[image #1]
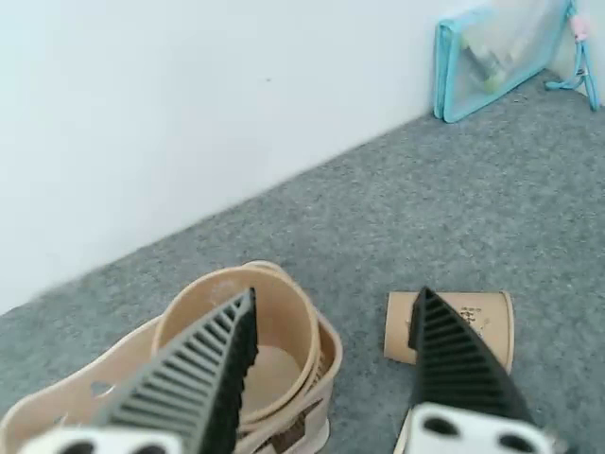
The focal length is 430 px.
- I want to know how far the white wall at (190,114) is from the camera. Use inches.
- 15.3 inches
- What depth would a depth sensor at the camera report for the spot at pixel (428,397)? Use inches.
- 3.3 inches
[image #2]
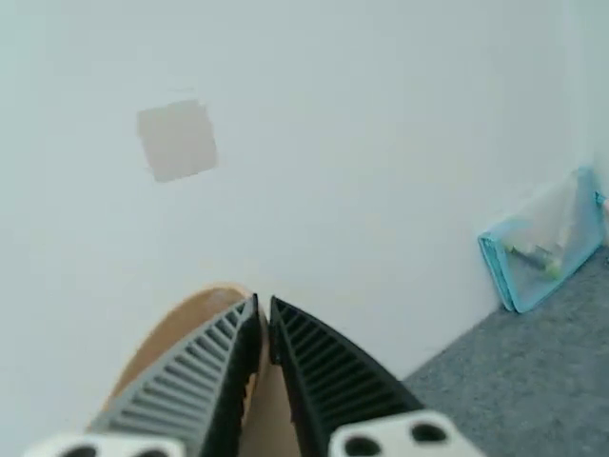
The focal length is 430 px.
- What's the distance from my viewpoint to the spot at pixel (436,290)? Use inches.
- 21.0 inches
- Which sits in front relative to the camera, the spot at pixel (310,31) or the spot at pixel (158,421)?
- The spot at pixel (158,421)
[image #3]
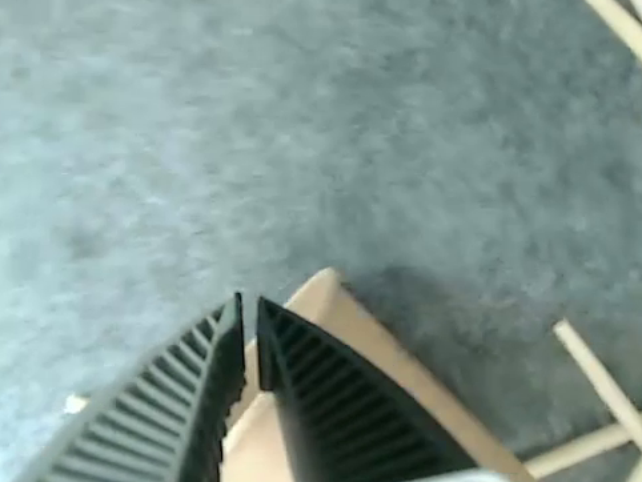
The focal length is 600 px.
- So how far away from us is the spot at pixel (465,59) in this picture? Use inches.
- 6.7 inches
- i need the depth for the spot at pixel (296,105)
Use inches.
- 6.7 inches
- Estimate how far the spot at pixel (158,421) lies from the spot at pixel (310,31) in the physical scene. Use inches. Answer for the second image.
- 14.7 inches
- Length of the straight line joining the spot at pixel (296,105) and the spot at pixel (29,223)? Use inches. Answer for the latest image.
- 3.8 inches
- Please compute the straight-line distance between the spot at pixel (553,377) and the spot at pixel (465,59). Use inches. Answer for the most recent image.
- 3.8 inches
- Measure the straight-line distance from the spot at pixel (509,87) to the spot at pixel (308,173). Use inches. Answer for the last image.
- 2.4 inches
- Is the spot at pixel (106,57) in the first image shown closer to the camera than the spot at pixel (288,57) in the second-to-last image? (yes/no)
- Yes
